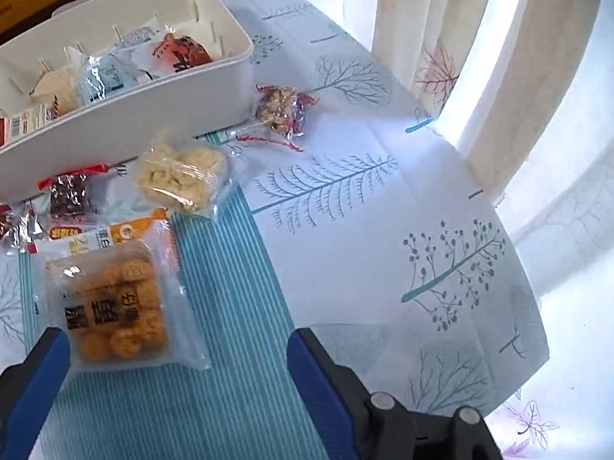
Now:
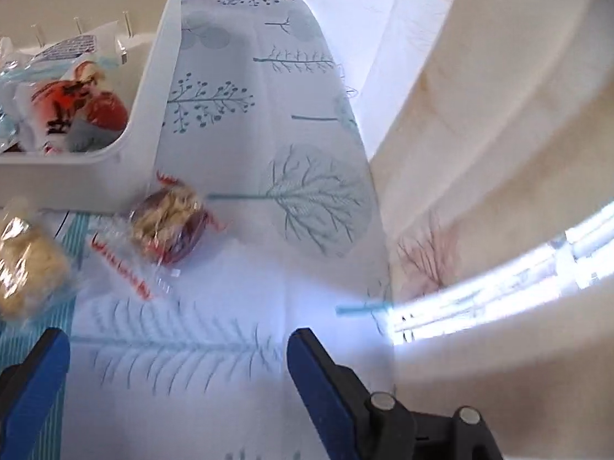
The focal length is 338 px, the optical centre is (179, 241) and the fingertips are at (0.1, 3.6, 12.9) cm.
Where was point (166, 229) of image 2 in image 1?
[287, 108]
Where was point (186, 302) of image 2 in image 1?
[318, 156]
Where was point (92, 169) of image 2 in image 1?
[235, 69]
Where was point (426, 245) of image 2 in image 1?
[432, 66]
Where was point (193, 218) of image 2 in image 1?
[299, 99]
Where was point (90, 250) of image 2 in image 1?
[235, 148]
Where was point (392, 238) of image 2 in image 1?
[409, 83]
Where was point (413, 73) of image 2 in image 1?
out of view
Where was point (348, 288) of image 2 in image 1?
[404, 117]
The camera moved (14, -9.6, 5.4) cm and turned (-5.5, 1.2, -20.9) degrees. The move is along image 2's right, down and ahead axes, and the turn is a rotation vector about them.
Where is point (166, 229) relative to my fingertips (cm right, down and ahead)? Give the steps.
Match in image 1: (287, 108)
Lens distortion: too large to triangulate
Depth by eye: about 21.3 cm
Right of the camera = (x - centre x) * depth / focal length = (166 - 179) * 21.3 / 338 = -0.8 cm
Down from the camera = (y - centre y) * depth / focal length = (229 - 241) * 21.3 / 338 = -0.8 cm
From the fingertips = (right, down, depth) - fingertips = (-0.8, -0.8, 21.3) - (0.1, 3.6, 12.9) = (-0.9, -4.4, 8.4) cm
Between the fingers? no
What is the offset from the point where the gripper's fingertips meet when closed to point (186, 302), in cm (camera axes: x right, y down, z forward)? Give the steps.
Match in image 1: (318, 156)
Lens distortion: too large to triangulate
Depth by eye: about 22.5 cm
Right of the camera = (x - centre x) * depth / focal length = (186 - 179) * 22.5 / 338 = 0.5 cm
Down from the camera = (y - centre y) * depth / focal length = (302 - 241) * 22.5 / 338 = 4.1 cm
From the fingertips = (right, down, depth) - fingertips = (0.5, 4.1, 22.5) - (0.1, 3.6, 12.9) = (0.4, 0.5, 9.6) cm
Between the fingers? no
